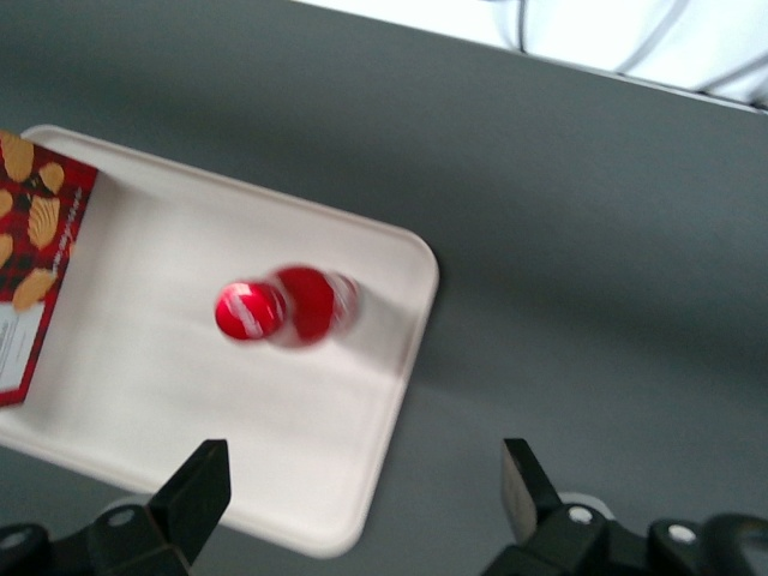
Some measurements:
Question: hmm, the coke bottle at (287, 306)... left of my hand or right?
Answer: left

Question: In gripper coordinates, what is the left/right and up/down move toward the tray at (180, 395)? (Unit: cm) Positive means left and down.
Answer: [16.6, 6.5]

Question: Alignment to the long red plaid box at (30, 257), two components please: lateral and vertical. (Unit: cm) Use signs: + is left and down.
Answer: [26.6, -5.2]

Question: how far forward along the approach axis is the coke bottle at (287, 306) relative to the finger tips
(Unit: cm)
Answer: 7.7

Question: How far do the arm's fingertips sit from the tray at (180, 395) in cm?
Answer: 28.5

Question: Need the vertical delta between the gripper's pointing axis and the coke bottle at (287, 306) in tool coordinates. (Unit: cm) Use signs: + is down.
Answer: -3.5

